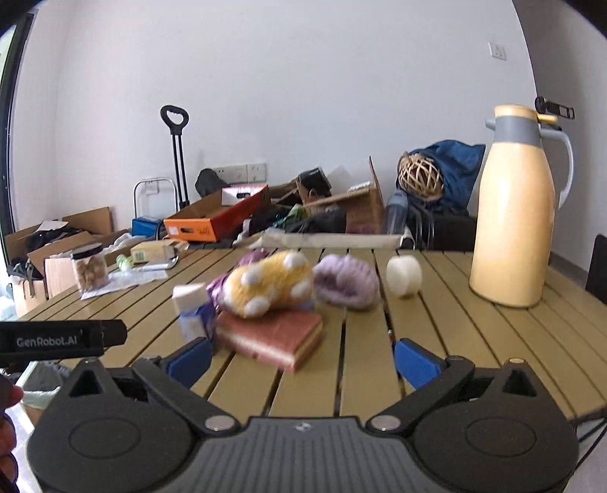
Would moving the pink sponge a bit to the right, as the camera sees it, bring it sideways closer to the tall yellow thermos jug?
yes
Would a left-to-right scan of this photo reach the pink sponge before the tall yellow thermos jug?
yes
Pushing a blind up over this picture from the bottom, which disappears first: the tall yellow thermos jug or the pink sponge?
the pink sponge
